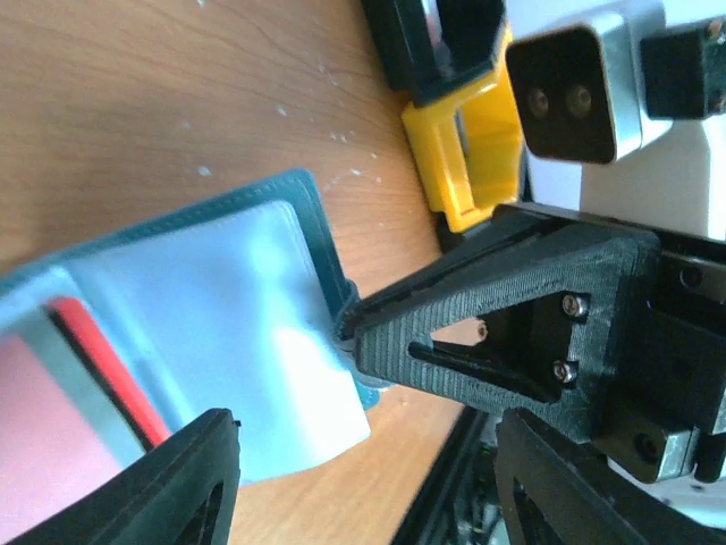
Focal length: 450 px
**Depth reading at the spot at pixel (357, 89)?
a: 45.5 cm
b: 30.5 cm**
b

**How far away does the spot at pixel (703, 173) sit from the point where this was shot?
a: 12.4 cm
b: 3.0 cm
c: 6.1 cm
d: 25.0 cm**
a

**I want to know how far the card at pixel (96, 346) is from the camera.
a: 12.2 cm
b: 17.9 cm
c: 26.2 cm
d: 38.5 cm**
a

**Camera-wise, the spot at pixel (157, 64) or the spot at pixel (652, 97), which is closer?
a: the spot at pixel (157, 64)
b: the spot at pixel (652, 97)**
b

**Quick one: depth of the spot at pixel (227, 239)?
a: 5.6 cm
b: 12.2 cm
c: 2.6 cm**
b

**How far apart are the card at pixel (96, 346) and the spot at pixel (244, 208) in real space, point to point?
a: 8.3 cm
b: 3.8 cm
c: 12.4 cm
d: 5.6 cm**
d

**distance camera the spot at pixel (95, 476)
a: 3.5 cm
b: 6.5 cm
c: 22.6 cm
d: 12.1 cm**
d

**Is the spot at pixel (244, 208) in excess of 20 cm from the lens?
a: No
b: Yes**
a

